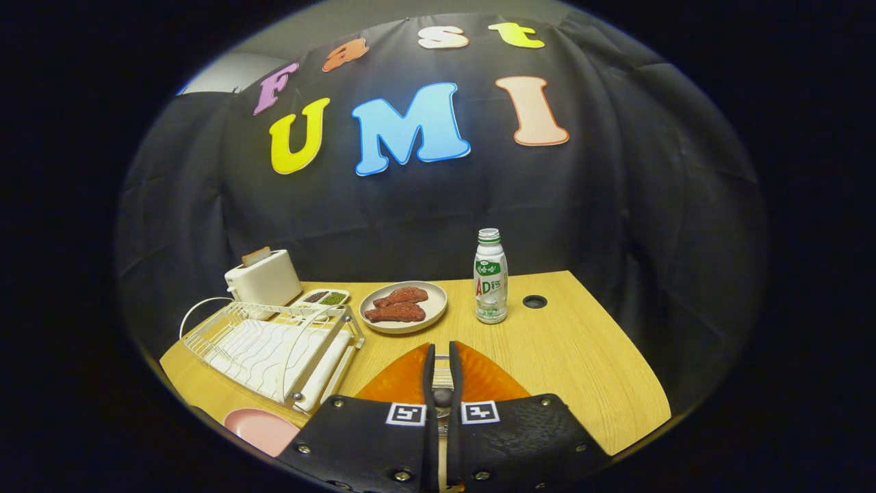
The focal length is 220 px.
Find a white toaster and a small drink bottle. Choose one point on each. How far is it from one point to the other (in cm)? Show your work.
White toaster: at (263, 276), depth ≈ 45.1 cm
Small drink bottle: at (491, 276), depth ≈ 36.6 cm
Difference in the image plane ≈ 55.9 cm
Depth difference = 45.1 - 36.6 = 8.5 cm
Total distance = √(difference in the image plane² + depth difference²) = √(55.9² + 8.5²) = 56.5 cm
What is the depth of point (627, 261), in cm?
54.5
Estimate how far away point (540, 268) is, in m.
0.612
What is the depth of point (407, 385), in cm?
8.7
